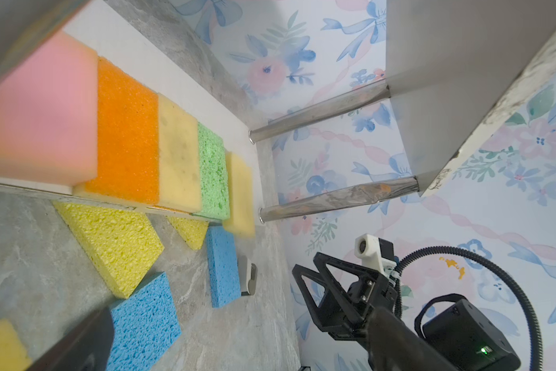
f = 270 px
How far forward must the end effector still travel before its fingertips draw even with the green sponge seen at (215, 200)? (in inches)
Counting only the direction the gripper points, the green sponge seen at (215, 200) is ahead of the jaw tips by 9.0 in.
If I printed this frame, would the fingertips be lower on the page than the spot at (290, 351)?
No.
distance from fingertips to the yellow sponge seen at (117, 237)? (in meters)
From the end effector fingertips to the yellow sponge seen at (117, 237) it is 0.229 m.
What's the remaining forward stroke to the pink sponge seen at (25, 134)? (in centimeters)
Along where the gripper points, the separation between its tips and the pink sponge seen at (25, 134) is 8.4 cm.
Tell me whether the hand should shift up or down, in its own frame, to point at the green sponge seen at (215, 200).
To aim directly at the green sponge seen at (215, 200), the end effector must shift, in its own frame, down.
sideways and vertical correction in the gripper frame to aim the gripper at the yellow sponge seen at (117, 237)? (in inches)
To center the yellow sponge seen at (117, 237) on the tool axis, the gripper moves 5.1 in to the left and 4.0 in down.
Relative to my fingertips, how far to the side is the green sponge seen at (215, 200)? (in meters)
Centering the tool tip on the green sponge seen at (215, 200) calls for a sideways translation of 0.032 m to the left.
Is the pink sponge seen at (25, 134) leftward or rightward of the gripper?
From the hand's current position, the pink sponge seen at (25, 134) is to the left.
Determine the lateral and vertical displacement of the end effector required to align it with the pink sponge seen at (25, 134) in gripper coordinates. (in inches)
Aligning the claw with the pink sponge seen at (25, 134) in the gripper's frame takes 4.9 in to the left and 1.4 in up.
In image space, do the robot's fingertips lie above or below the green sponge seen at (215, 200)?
The robot's fingertips appear below the green sponge seen at (215, 200) in the 2D image.
